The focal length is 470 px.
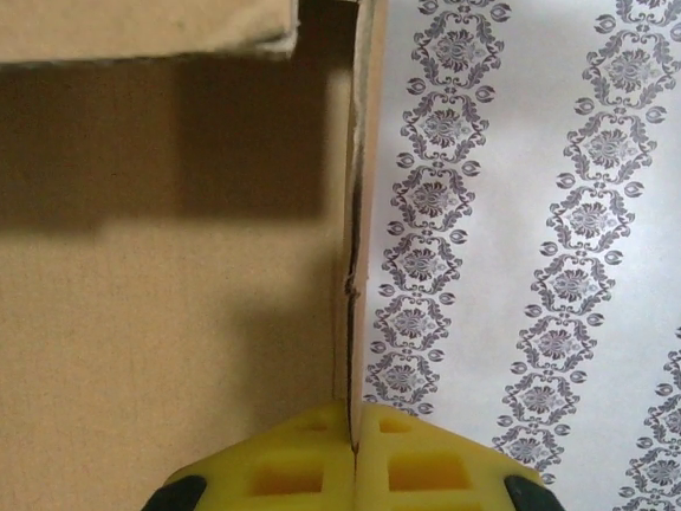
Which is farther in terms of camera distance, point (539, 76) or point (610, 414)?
point (610, 414)

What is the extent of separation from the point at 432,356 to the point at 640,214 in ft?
0.72

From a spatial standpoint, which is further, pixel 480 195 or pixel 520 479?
pixel 480 195

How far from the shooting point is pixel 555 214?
391 mm

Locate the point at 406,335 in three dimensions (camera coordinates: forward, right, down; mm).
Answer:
(440, 62, 75)

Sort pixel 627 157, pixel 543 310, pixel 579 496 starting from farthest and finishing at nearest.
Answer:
pixel 579 496
pixel 543 310
pixel 627 157

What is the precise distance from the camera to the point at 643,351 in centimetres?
41.8

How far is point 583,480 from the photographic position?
465 mm

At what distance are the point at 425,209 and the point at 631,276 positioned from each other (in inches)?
7.50

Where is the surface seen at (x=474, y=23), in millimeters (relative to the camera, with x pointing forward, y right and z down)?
(354, 104, -180)

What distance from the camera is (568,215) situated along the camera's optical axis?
15.38 inches

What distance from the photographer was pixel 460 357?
441 mm

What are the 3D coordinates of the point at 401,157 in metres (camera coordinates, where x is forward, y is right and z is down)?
(0.391, 0.051, -0.082)

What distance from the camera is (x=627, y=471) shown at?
0.46 metres

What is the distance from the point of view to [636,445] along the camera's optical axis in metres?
0.45

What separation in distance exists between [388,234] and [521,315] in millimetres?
143

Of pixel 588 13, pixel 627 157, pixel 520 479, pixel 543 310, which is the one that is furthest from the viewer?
pixel 543 310

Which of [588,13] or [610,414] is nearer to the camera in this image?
[588,13]

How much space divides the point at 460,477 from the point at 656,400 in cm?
47.3

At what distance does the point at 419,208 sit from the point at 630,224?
7.04 inches

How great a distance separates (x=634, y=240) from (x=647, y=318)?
0.248 feet

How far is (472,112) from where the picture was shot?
0.38m

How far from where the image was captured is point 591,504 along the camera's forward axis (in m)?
0.47
